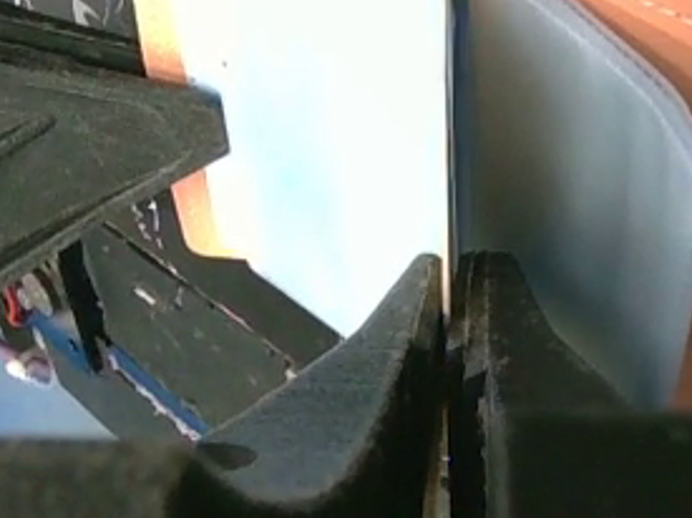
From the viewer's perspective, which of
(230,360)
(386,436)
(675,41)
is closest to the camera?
(386,436)

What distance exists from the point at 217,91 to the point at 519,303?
104 millimetres

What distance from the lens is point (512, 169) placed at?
0.15 meters

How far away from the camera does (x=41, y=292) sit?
14.94 inches

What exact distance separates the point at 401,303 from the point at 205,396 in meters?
0.22

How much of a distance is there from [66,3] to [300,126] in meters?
0.11

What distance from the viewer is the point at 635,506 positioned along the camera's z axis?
0.03 m

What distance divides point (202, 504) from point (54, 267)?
0.33m

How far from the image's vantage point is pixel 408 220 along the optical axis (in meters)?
0.17

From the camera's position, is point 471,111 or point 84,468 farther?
point 471,111

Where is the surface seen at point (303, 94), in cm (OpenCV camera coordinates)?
(-0.7, -3.0, 17.8)

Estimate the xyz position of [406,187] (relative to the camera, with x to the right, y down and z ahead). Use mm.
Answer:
(10, -12, 166)

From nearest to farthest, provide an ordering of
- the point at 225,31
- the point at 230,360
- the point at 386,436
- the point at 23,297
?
the point at 386,436
the point at 225,31
the point at 230,360
the point at 23,297

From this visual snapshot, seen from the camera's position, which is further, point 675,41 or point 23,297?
point 23,297

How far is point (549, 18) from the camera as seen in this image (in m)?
0.13

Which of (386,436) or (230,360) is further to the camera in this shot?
(230,360)

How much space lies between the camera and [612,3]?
0.12 metres

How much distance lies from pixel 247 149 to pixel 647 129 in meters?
0.10

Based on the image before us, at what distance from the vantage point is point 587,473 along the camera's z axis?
33 millimetres

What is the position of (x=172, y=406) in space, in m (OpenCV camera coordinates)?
(-0.057, 0.049, 0.357)

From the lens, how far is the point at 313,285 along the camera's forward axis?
8.27 inches

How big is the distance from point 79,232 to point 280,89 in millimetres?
54

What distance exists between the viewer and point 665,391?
13.0 cm
